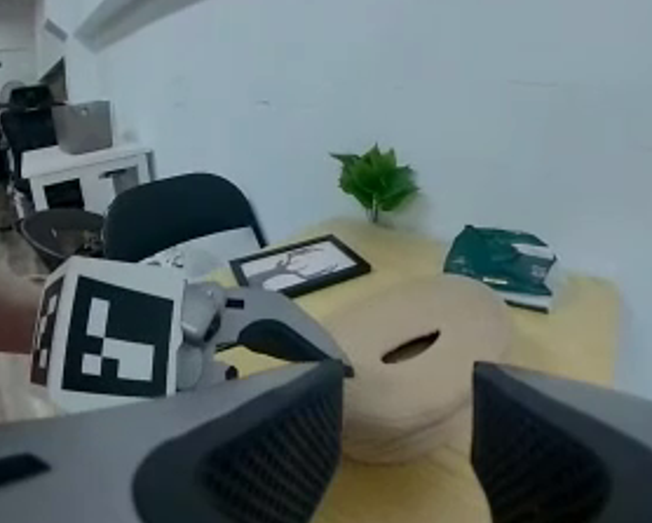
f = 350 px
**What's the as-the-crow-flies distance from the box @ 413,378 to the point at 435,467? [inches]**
3.3 inches.

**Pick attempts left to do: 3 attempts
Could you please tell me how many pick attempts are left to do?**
There are 3 attempts left to do.

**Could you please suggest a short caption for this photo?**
Gripper reaching over a yellow table

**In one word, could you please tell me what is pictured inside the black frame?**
Tree

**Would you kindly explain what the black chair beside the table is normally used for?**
It is normally used for sitting on.

